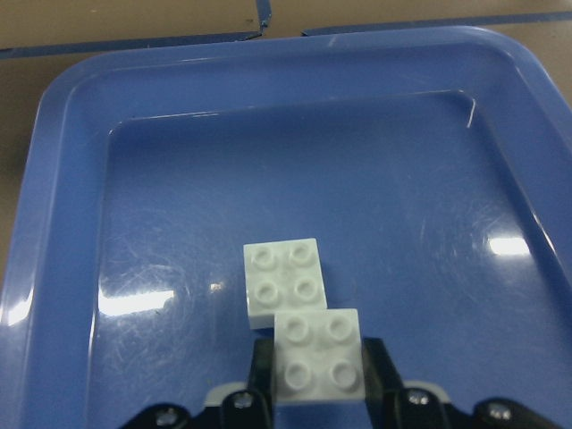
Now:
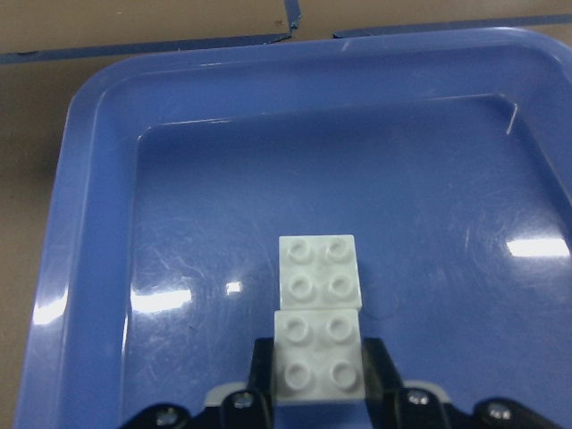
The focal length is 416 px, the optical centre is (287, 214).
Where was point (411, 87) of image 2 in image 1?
[374, 83]
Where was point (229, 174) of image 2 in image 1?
[197, 167]
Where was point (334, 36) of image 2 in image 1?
[303, 34]
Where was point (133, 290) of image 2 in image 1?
[101, 278]
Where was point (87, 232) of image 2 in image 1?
[55, 222]
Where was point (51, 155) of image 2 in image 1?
[23, 150]
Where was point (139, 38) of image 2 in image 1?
[112, 36]
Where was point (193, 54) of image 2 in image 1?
[162, 50]
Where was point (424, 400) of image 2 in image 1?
on the gripper
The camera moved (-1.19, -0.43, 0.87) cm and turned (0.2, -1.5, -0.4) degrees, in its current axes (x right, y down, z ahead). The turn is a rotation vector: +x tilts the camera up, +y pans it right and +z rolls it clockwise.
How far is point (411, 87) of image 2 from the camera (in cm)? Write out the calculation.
Same point in image 1: (374, 83)
Lens distortion: small
Without the rotation = (374, 83) rotated by (-0.2, 1.5, 0.4) degrees = (386, 84)
Disparity in x = 386 − 411 = -25 px
Pixels from centre = 386 − 287 = 99 px
Depth = (focal length × move right − pixels from centre × move ahead) ÷ disparity = (416 × (-1.19) − 99 × 0.87) ÷ (-25) = (-495.04 − 86.13) ÷ (-25) = -581.17 ÷ (-25) = 23.2 cm
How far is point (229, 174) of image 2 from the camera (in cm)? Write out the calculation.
Same point in image 1: (197, 167)
Lens distortion: small
Without the rotation = (197, 167) rotated by (-0.2, 1.5, 0.4) degrees = (209, 168)
Disparity in x = 209 − 229 = -20 px
Pixels from centre = 209 − 287 = -78 px
Depth = (focal length × move right − pixels from centre × move ahead) ÷ disparity = (416 × (-1.19) − (-78) × 0.87) ÷ (-20) = (-495.04 − (-67.86)) ÷ (-20) = -427.18 ÷ (-20) = 21.4 cm
